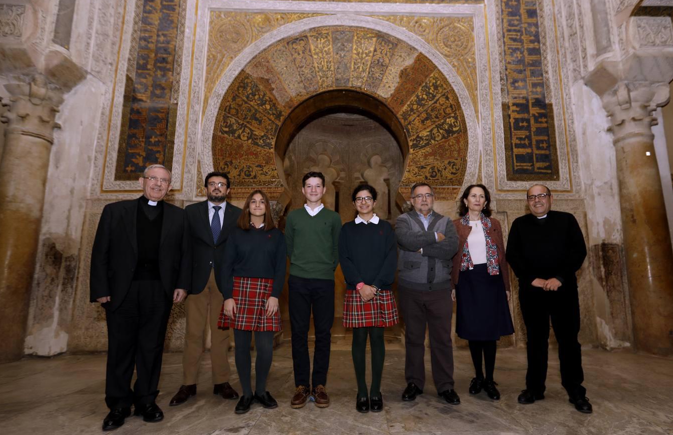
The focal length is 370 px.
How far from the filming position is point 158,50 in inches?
211

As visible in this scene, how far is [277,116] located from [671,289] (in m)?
5.28

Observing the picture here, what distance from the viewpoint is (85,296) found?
4635 millimetres

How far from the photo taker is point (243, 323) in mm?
2650

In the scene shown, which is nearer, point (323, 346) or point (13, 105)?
point (323, 346)

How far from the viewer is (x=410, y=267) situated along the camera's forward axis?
2.92 meters

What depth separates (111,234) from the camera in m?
2.49

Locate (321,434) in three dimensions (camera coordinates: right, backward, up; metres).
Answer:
(-0.09, -2.17, -1.27)

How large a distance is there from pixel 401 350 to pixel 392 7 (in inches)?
192

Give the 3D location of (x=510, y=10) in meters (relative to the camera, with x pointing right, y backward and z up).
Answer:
(2.59, -5.57, 3.08)

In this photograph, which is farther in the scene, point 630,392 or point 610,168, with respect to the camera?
point 610,168

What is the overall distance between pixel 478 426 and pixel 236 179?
391 cm

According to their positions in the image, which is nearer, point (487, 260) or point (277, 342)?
point (487, 260)

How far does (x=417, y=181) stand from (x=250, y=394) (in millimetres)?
3348

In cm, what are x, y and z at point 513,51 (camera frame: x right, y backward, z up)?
(258, -543, 241)

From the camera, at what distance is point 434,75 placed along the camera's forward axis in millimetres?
5369

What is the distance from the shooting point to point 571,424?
7.59 feet

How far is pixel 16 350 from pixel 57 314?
1.68 ft

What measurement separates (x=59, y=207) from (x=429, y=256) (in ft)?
15.1

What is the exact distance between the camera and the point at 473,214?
3.10m

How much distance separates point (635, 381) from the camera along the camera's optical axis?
325 cm
